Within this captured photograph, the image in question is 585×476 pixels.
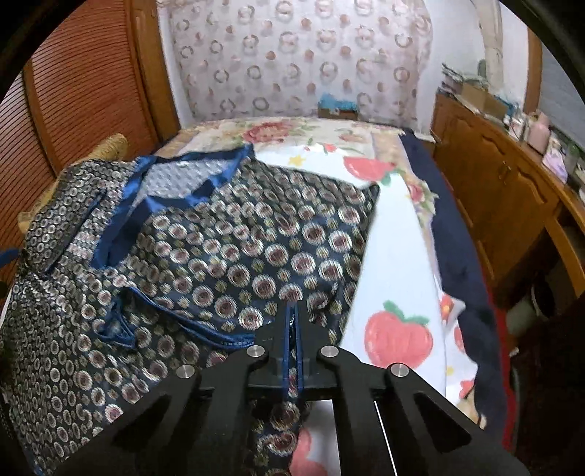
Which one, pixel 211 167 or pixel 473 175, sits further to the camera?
pixel 473 175

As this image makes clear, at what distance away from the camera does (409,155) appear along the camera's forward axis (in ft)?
2.902

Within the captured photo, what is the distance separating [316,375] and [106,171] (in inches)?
18.01

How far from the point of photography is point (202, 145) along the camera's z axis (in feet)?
3.431

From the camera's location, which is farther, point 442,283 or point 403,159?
point 403,159

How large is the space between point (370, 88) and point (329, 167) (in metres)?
1.813

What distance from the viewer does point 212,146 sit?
40.45 inches

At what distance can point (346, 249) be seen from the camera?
0.552ft

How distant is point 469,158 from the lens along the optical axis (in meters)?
1.080

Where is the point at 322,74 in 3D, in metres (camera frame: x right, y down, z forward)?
(0.249, -1.462, 1.476)

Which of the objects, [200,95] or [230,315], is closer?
[230,315]

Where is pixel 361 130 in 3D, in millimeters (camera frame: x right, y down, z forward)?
(378, -654, 1086)

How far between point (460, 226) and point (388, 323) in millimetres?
640

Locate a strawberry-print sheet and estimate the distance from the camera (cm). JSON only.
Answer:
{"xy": [395, 256], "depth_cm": 18.9}

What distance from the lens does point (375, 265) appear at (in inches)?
7.23

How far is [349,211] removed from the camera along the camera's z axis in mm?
193

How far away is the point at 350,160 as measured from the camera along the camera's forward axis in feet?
0.969

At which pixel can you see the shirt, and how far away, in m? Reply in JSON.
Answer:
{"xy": [237, 256], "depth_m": 0.171}

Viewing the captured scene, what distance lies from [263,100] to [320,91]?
0.521 meters

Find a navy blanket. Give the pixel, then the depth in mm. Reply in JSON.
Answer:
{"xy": [460, 256], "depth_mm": 499}
